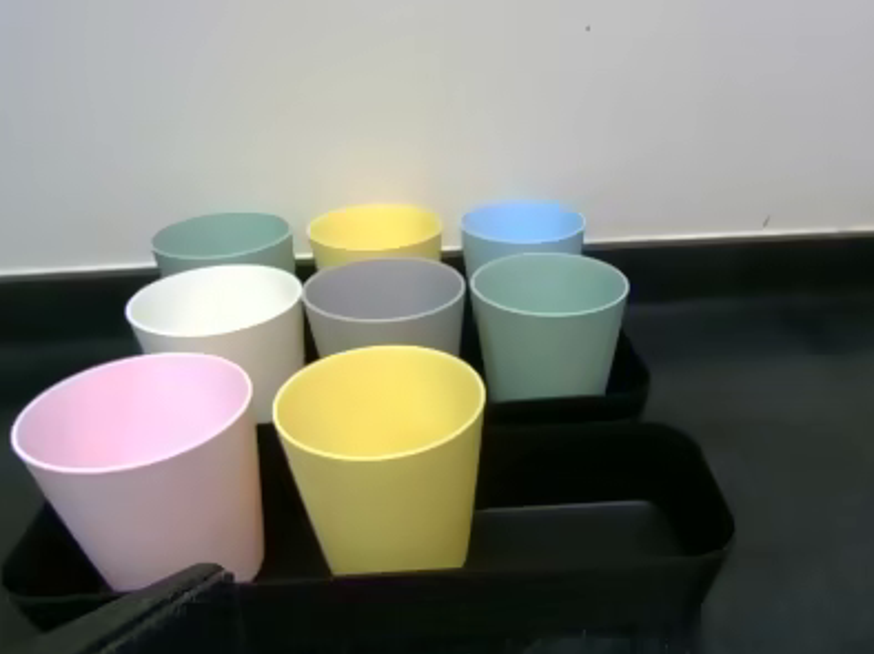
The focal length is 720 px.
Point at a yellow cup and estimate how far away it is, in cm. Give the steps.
Pixel: (378, 411)
Edge pixels: (379, 346), (379, 570)
Apparent size = 570 - 346 = 224 px
Real size: about 8.5 cm
Distance from the camera = focal length * real size / apparent size = 720 * 8.5 / 224 = 27.3 cm
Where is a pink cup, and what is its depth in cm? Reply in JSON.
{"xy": [131, 440], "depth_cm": 28.2}
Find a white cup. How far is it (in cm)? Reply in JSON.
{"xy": [220, 311], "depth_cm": 36.0}
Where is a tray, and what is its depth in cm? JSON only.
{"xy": [600, 533], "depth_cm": 32.8}
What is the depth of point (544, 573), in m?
0.255
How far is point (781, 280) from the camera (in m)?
0.550
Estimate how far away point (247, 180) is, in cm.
45.0
